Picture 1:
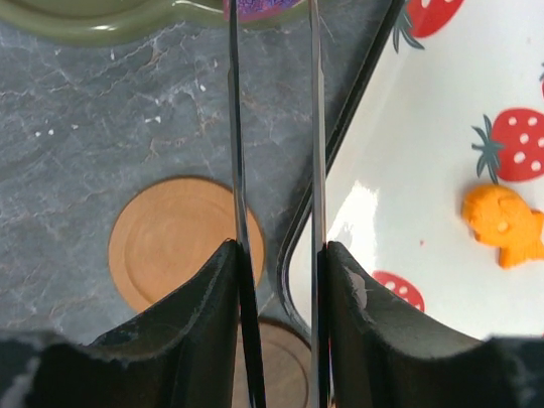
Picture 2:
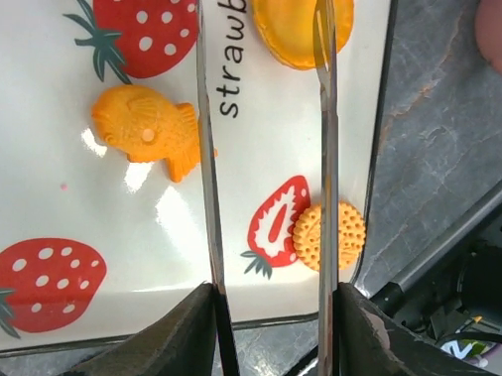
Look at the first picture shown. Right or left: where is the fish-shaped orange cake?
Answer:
Right.
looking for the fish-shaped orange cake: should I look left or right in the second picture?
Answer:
Left.
